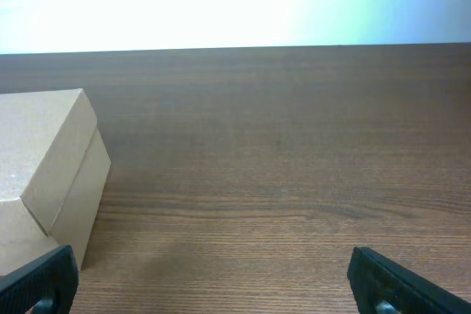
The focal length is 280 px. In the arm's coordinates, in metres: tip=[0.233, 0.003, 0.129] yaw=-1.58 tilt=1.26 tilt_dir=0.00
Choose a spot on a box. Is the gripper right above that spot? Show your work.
Box: at (8, 174)
Where the gripper would land: below the image
Error right in the image ~ -0.137 m
Error up in the image ~ 0.080 m
Image right, in the arm's axes = (cos(yaw), sin(yaw)) = (cos(-1.58), sin(-1.58)) = (-0.009, -1.000)
Image up, in the arm's axes = (-sin(yaw), cos(yaw)) = (1.000, -0.009)
Move = error right * image right + error up * image up = -0.137 * (-0.009, -1.000) + 0.080 * (1.000, -0.009) = (0.081, 0.136) m
New position = tip + move = (0.233, 0.003) + (0.081, 0.136) = (0.314, 0.139) m
Length of the move = sqrt(0.081**2 + 0.136**2) = 0.158 m
Lined up (within 0.02 m)? 0.158 >= 0.02, so no
